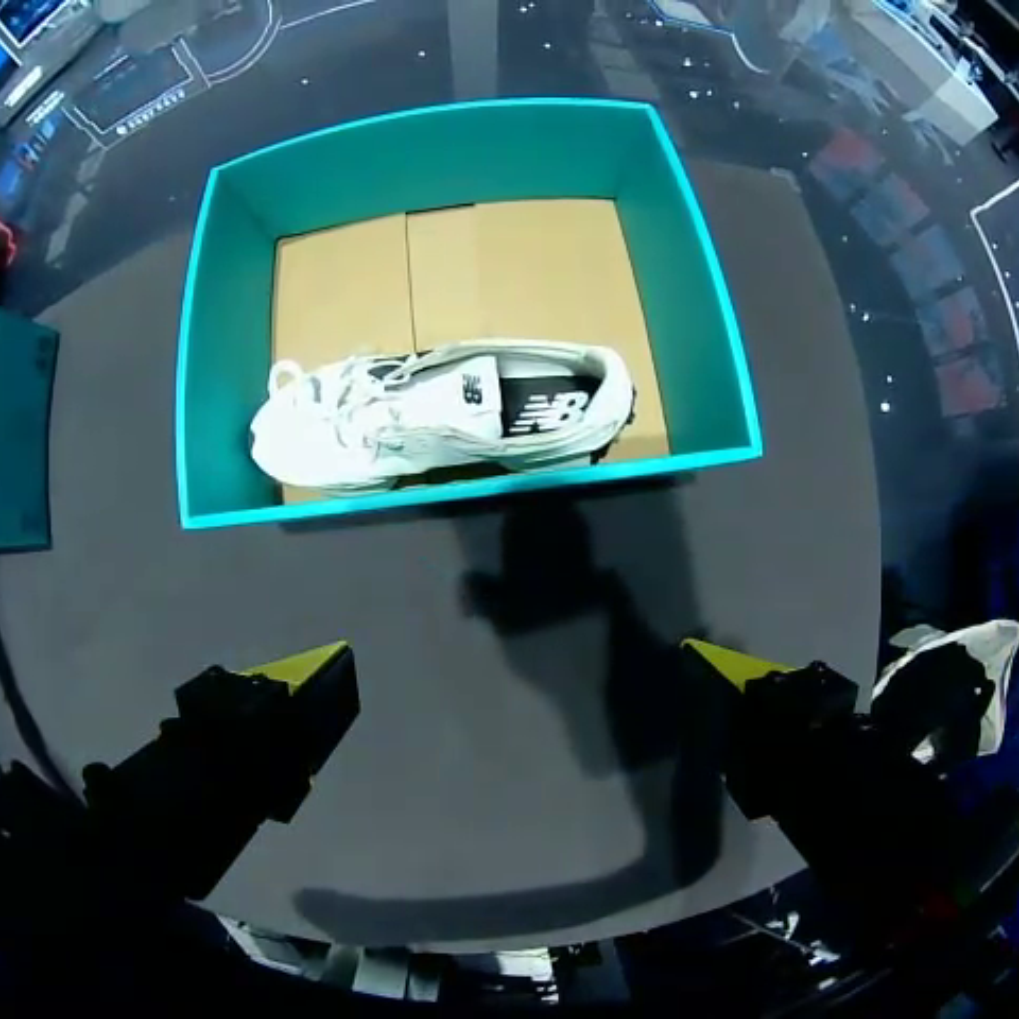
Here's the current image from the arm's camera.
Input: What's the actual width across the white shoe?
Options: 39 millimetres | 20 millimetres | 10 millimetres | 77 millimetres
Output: 77 millimetres
